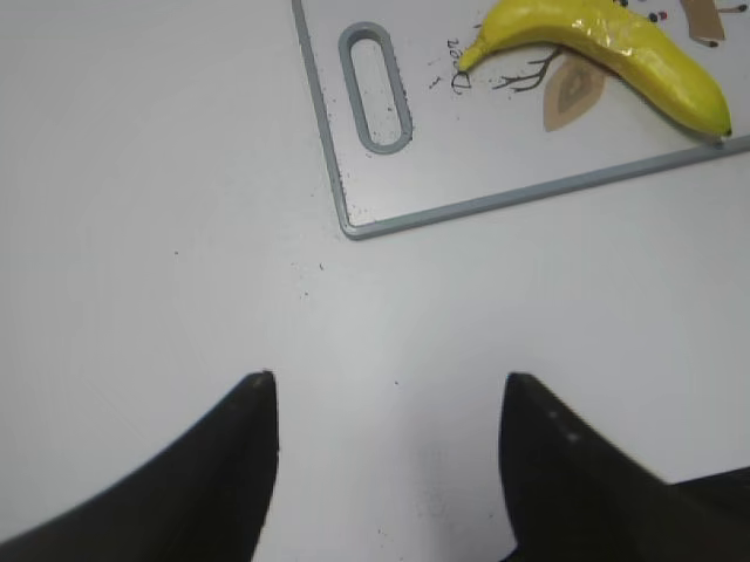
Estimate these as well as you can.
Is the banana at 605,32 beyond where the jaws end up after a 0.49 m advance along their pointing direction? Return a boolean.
false
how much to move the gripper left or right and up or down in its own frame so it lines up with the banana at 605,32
right by 148 mm, up by 82 mm
